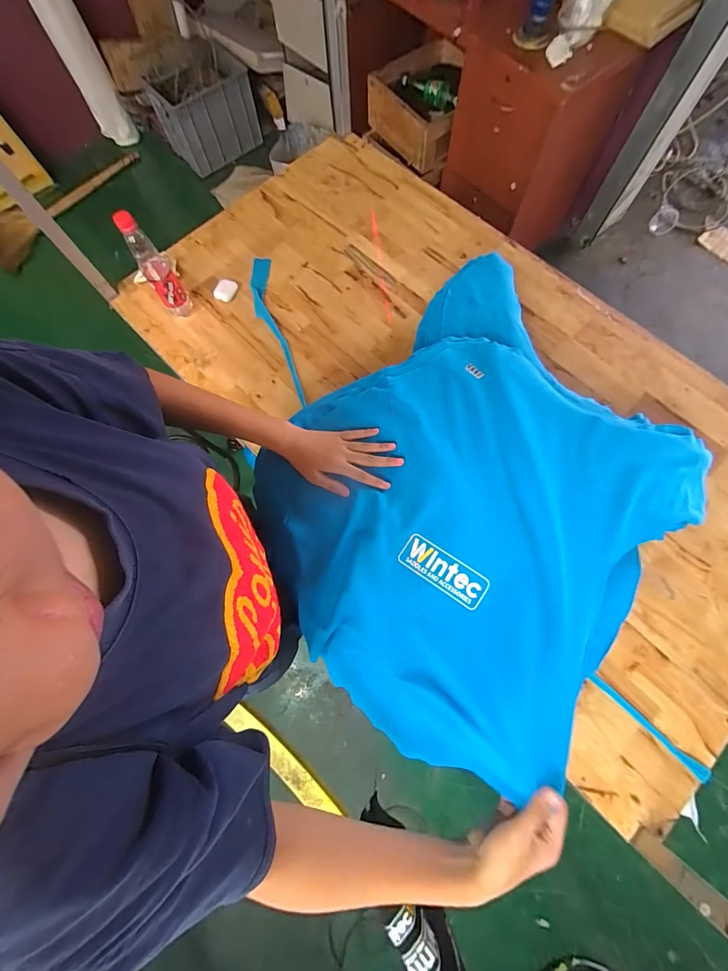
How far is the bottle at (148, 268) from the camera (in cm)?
72.3
